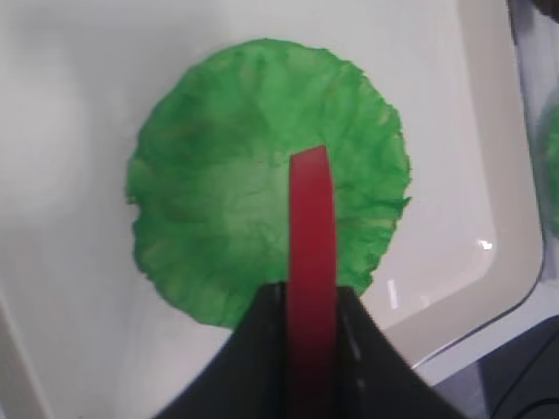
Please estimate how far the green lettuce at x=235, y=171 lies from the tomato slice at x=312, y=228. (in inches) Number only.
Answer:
5
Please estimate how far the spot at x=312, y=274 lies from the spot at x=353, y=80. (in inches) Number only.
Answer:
6
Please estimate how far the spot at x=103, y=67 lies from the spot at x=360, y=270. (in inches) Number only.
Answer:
5
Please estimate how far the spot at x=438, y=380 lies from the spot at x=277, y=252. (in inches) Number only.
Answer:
5
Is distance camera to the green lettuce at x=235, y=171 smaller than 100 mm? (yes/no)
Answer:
No
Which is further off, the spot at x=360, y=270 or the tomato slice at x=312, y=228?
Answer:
spot at x=360, y=270
